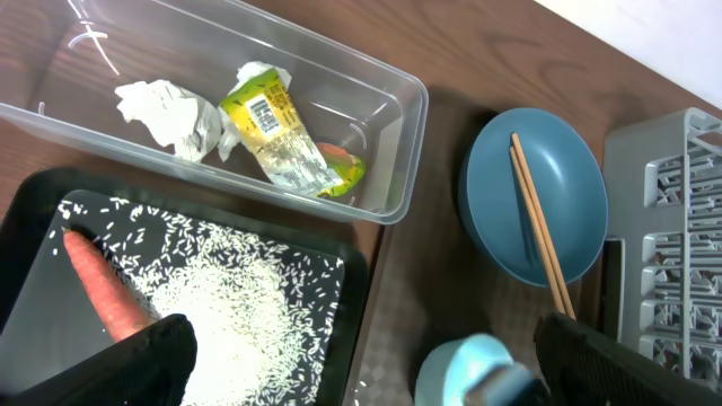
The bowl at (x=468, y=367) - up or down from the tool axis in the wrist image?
down
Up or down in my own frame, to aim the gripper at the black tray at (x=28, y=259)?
down
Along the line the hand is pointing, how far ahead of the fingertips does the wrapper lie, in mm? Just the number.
238
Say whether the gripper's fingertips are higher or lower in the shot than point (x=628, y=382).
higher
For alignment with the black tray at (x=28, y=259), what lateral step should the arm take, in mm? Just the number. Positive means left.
259
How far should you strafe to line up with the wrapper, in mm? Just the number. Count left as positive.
69
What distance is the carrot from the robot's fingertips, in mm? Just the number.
272
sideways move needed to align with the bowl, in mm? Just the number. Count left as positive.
-93
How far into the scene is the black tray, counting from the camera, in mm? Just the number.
281
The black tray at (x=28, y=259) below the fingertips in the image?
no
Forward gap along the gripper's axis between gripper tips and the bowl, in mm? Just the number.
154
